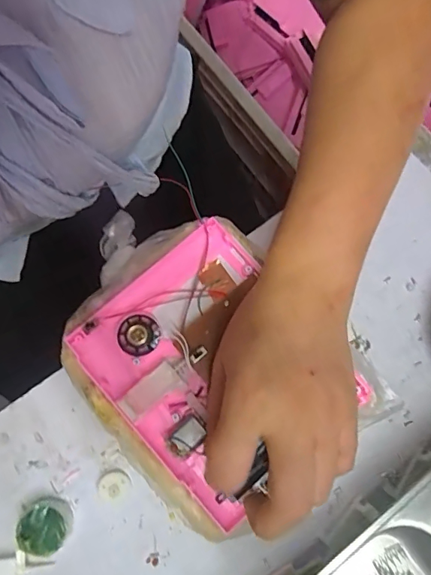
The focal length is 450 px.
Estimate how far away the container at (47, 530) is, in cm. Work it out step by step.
Edge pixels: (44, 495), (44, 558)
Physical size ≈ 4.3 cm
Apparent size = 558 − 495 = 63 px
Distance = focal length × physical size ÷ apparent size = 450 × 4.3 ÷ 63 = 30.7 cm
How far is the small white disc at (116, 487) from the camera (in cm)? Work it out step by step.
Edge pixels: (96, 485), (131, 485)
Physical size ≈ 2.5 cm
Apparent size = 131 − 96 = 35 px
Distance = focal length × physical size ÷ apparent size = 450 × 2.5 ÷ 35 = 32.1 cm
